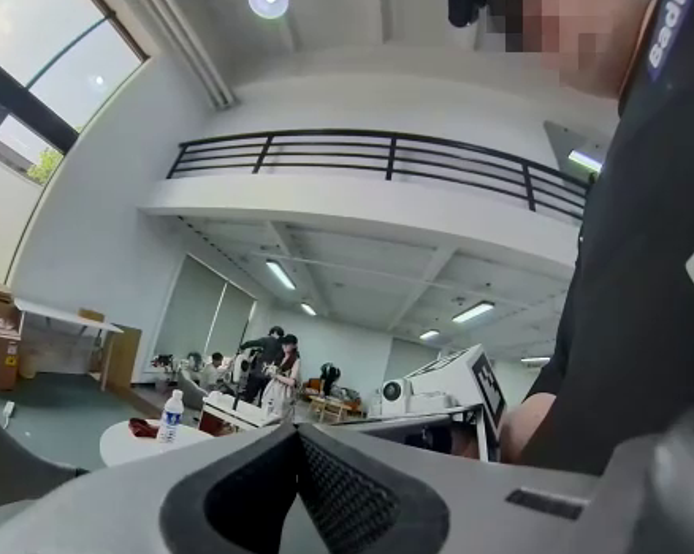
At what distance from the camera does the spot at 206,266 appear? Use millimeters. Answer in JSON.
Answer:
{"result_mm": 4207}
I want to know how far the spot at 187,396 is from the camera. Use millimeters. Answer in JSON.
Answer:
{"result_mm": 2886}
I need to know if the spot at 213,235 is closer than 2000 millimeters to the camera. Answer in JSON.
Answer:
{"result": false}
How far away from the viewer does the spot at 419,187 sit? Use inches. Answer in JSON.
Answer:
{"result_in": 84.8}
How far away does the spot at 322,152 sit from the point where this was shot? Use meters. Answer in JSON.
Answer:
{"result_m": 2.655}
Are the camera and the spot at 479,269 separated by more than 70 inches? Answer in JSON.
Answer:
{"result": true}
